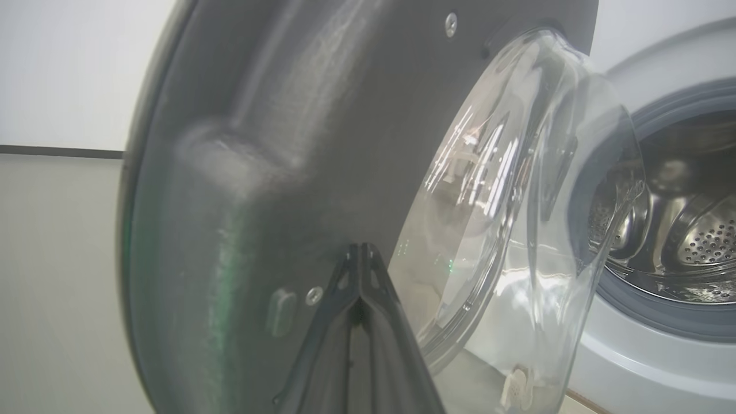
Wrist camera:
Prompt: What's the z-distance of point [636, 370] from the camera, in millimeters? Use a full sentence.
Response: Looking through the camera, point [636, 370] is about 403 millimeters away.

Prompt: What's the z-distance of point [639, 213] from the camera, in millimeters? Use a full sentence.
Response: Looking through the camera, point [639, 213] is about 591 millimeters away.

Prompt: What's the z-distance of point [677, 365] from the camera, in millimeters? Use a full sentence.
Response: Looking through the camera, point [677, 365] is about 378 millimeters away.

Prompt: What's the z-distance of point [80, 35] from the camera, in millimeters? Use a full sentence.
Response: Looking through the camera, point [80, 35] is about 631 millimeters away.

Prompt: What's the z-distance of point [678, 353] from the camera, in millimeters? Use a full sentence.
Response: Looking through the camera, point [678, 353] is about 375 millimeters away.

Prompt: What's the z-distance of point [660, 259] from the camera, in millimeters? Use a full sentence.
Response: Looking through the camera, point [660, 259] is about 589 millimeters away.

